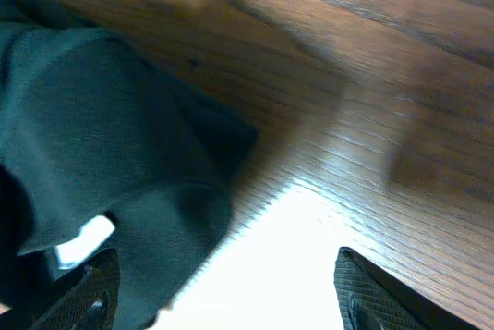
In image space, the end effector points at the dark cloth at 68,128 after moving up.
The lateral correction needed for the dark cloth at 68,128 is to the left.
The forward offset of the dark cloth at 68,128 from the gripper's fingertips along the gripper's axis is 1.3 inches.
